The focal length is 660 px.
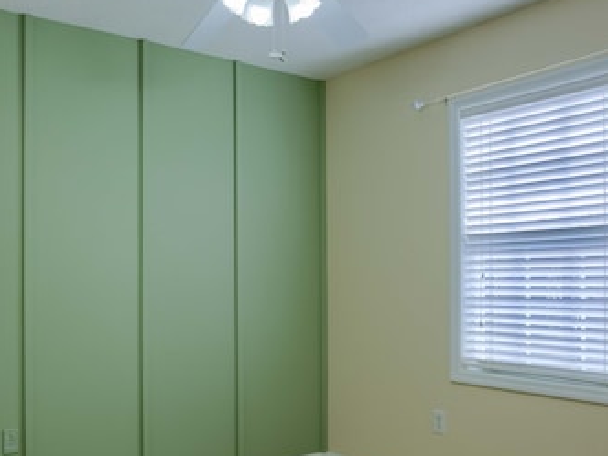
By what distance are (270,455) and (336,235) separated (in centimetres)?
151

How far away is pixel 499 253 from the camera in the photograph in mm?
3580

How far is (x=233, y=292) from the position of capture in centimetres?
407

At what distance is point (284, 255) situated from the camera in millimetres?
4363

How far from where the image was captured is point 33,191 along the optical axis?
3.24m

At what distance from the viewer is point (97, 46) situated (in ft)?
11.6

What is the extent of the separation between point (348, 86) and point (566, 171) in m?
1.63

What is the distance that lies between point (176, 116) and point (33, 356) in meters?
1.60

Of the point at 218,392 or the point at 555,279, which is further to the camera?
the point at 218,392

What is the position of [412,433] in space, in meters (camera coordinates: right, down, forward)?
(0.63, 1.21, 3.90)

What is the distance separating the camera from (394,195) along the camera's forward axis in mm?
4104

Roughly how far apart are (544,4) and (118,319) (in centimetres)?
268

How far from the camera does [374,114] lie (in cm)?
427

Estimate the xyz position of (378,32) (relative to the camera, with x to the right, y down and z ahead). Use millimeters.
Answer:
(383, -1049, 3724)

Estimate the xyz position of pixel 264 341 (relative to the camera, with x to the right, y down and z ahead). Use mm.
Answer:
(-259, 732, 4195)

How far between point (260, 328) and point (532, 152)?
1.86 metres

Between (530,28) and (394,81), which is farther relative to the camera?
(394,81)

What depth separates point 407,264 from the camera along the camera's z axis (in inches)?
158

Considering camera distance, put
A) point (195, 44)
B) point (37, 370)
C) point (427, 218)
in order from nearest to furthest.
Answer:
point (195, 44)
point (37, 370)
point (427, 218)

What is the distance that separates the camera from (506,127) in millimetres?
3591

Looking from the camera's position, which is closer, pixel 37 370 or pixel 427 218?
pixel 37 370

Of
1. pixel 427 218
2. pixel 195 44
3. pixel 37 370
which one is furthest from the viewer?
pixel 427 218

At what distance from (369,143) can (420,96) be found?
0.46 metres
